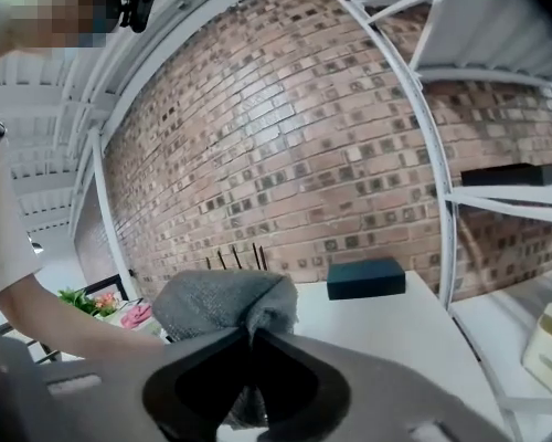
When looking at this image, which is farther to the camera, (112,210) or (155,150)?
(112,210)

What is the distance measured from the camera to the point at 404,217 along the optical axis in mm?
519

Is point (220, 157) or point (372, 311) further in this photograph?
point (220, 157)

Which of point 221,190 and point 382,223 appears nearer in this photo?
point 382,223

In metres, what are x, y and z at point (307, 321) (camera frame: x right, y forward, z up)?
(0.096, 0.423, -0.280)

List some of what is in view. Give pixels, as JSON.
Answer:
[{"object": "cloth", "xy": [225, 296]}]

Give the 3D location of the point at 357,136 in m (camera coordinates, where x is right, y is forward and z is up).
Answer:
(0.284, 0.544, 0.297)

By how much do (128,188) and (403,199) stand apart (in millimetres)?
1773

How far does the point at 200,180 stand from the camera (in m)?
0.800

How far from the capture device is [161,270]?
1.050 meters

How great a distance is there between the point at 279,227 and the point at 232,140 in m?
0.439

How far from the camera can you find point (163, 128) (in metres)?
0.858

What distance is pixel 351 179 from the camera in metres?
0.570

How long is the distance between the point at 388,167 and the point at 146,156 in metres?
1.375

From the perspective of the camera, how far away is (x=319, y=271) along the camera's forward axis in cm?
64.6

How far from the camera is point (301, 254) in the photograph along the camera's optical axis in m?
0.665

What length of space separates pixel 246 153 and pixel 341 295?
65.2cm

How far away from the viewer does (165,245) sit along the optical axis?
0.988m
